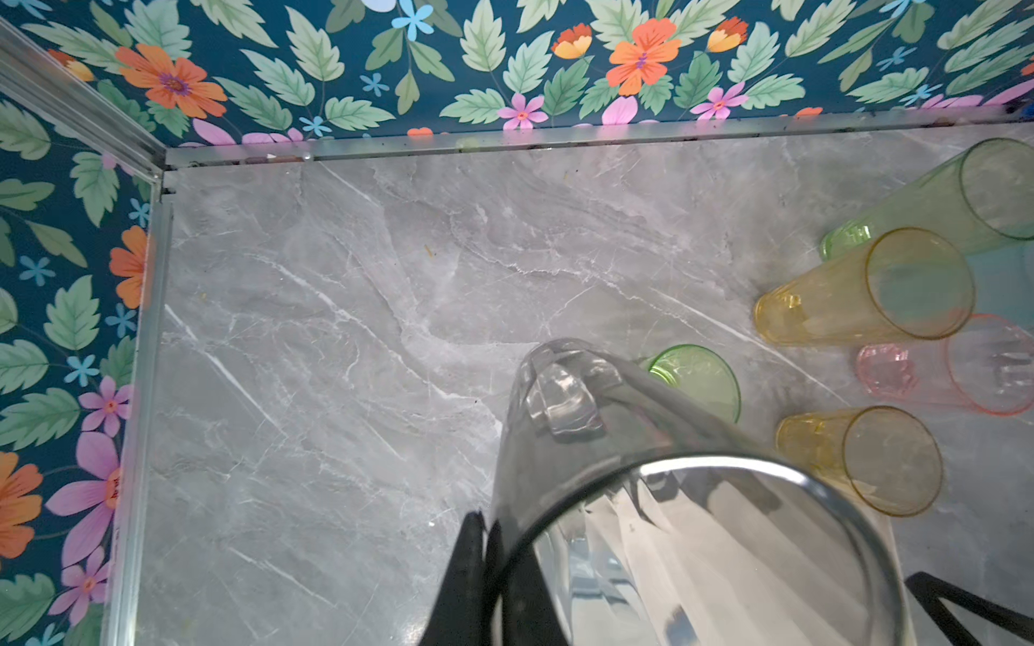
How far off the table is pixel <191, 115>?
Its height is 3.2 centimeters.
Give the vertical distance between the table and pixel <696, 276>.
Its height is 0.0 centimeters.
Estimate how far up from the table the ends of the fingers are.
The tips are 30.5 centimeters up.
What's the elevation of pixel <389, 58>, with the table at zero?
Its height is 8.6 centimeters.
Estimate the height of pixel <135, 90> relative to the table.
It's 6.9 centimeters up.
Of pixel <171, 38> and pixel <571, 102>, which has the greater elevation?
Pixel <171, 38> is higher.
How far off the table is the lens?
The camera is at 40.7 centimeters.
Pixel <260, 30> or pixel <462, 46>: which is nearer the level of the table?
It's pixel <462, 46>.
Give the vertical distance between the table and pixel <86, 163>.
It's 2.9 centimeters up.
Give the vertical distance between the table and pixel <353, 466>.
It's 0.0 centimeters up.
